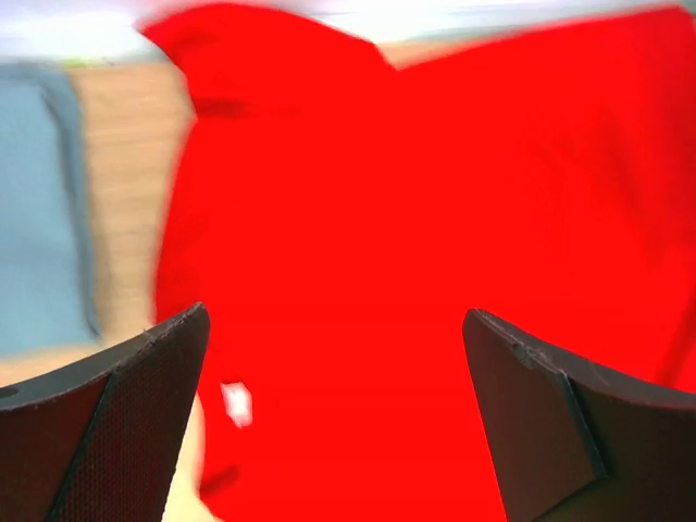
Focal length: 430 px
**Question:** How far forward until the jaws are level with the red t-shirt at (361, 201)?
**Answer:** Around 21 cm forward.

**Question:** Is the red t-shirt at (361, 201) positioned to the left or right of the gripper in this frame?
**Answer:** Right for the red t-shirt at (361, 201).

